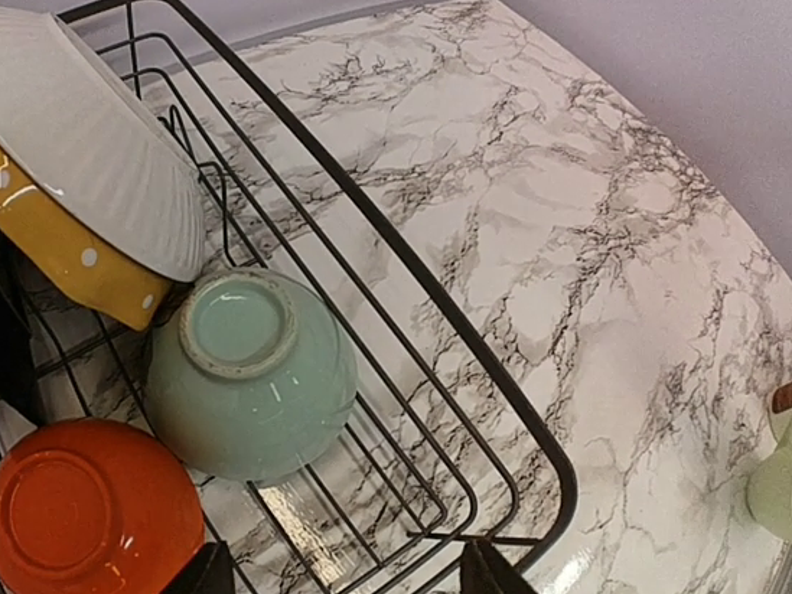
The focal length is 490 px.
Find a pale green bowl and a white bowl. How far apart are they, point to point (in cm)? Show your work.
Pale green bowl: pixel (251, 375), depth ~ 20.1 cm
White bowl: pixel (52, 104), depth ~ 14.8 cm
Offset in the image plane ~ 12.5 cm
Depth offset = 20.1 - 14.8 = 5.3 cm
Straight-line distance = sqrt(offset in the image plane**2 + depth offset**2) = sqrt(12.5**2 + 5.3**2) = 13.6 cm
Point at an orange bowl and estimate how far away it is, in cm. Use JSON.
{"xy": [94, 519], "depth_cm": 17.0}
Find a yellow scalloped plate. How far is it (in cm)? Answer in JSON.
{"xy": [94, 274], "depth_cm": 17.1}
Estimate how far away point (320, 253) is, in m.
0.332
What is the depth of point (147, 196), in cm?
18.4
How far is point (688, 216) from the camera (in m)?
0.437
